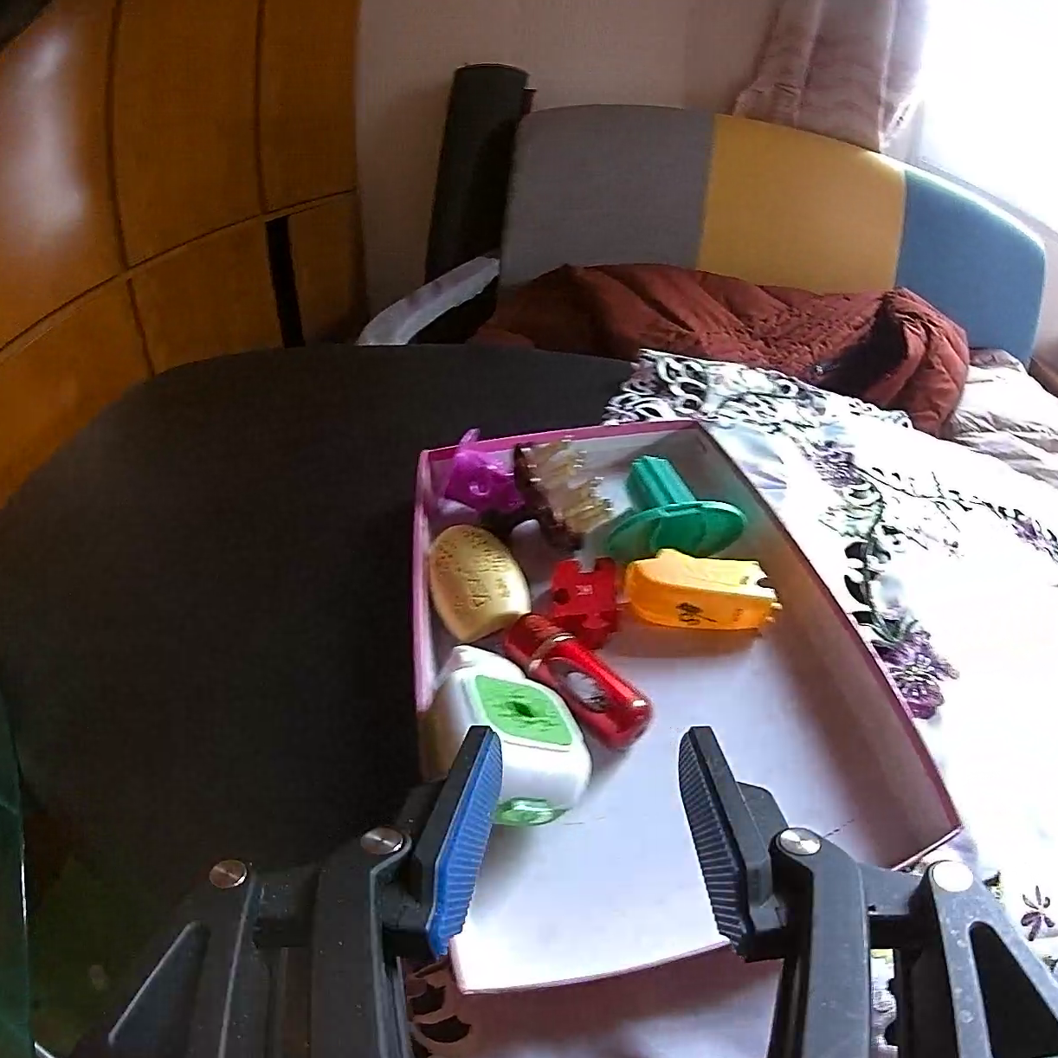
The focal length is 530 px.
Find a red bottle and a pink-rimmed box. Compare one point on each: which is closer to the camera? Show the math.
Red bottle: at (608, 706), depth ≈ 20.6 cm
Pink-rimmed box: at (593, 893), depth ≈ 17.2 cm
Depths: 17.2 < 20.6
Answer: pink-rimmed box
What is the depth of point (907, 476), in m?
0.390
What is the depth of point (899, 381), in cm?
60.3
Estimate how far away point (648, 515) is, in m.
0.263
